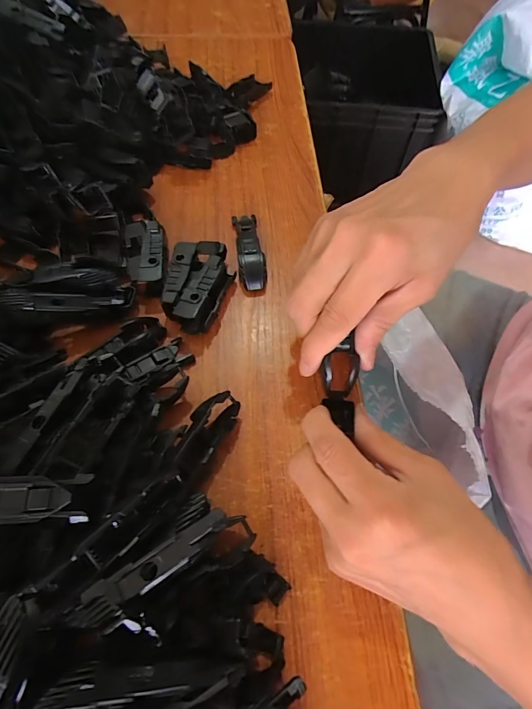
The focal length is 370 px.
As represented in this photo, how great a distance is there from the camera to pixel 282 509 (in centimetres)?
20.6

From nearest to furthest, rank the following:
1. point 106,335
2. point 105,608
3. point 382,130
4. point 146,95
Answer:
point 105,608 → point 106,335 → point 146,95 → point 382,130

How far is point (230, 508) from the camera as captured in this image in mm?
206

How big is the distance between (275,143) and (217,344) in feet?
0.726

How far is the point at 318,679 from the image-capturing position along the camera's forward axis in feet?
0.566

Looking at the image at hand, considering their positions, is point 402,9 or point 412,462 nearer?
point 412,462

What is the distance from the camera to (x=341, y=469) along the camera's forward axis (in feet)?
0.545

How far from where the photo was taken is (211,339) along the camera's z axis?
25.4 cm

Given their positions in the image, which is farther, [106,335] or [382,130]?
[382,130]

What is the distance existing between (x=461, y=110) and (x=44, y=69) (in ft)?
2.974

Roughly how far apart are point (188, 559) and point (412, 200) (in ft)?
0.635

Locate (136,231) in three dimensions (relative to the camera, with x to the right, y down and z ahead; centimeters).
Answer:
(-9.4, -8.9, 26.8)

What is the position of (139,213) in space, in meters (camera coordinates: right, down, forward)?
(-0.103, -0.116, 0.302)

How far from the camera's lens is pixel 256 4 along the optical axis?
46.2 cm

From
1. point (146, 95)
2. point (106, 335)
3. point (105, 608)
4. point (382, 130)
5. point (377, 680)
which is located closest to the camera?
point (105, 608)

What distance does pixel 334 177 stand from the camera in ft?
3.381

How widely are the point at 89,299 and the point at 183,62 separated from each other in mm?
342

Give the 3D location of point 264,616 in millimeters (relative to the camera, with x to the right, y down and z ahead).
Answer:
(-1, 130, 183)

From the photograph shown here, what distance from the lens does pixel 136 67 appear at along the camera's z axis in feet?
1.150

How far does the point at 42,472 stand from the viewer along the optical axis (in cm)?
16.4

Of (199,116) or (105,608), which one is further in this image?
(199,116)

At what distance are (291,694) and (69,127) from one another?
1.262ft

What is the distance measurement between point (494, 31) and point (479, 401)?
2.808 feet
